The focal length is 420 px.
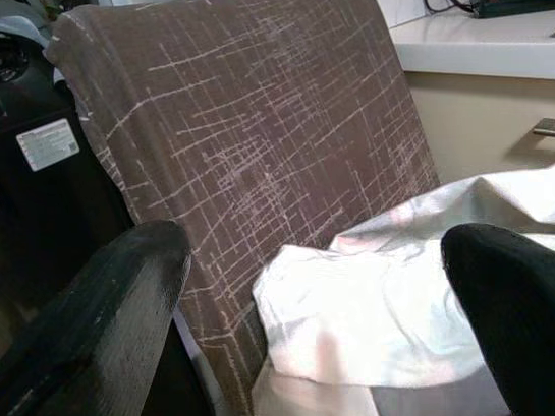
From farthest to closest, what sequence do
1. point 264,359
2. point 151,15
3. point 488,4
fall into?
point 488,4 → point 264,359 → point 151,15

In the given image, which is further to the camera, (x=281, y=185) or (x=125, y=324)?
(x=281, y=185)

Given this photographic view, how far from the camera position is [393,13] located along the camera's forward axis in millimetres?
620

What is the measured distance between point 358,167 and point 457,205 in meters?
0.120

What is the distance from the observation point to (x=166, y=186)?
312mm

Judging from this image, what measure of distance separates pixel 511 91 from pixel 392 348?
32.8cm

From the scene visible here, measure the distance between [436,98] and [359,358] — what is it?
35.8 centimetres

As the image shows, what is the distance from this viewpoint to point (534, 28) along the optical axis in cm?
46.7

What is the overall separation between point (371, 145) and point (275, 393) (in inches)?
11.32

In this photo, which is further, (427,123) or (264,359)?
(427,123)

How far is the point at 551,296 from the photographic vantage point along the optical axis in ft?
0.214

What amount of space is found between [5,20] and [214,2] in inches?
19.23

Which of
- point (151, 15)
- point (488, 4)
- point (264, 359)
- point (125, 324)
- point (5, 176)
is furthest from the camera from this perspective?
point (488, 4)

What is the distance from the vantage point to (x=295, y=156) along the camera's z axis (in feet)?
1.307

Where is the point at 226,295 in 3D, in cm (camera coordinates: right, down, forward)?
(-4.2, 7.2, 34.1)

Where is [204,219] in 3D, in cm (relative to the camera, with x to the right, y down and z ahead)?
(-5.8, 0.9, 32.9)

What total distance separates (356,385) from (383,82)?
1.086ft

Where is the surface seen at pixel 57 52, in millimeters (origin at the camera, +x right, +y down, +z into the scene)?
(-161, -115, 301)

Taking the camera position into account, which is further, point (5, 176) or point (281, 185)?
point (5, 176)

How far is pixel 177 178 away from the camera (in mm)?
316

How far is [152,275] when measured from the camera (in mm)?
79

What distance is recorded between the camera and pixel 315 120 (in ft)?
1.361

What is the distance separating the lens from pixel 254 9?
0.387 m
